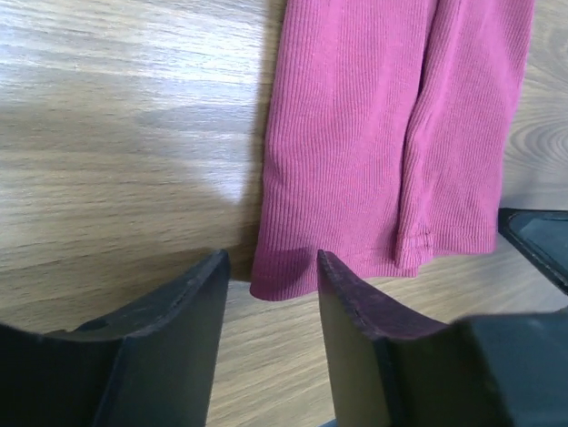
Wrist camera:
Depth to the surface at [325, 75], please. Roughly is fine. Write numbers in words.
Fifteen centimetres.

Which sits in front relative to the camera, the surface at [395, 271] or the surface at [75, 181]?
The surface at [75, 181].

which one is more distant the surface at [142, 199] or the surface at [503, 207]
The surface at [503, 207].

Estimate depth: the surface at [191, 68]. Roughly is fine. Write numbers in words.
Thirteen centimetres.

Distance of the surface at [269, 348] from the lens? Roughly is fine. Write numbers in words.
Eighteen centimetres.

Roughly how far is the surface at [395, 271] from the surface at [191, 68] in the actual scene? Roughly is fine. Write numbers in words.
Fourteen centimetres.

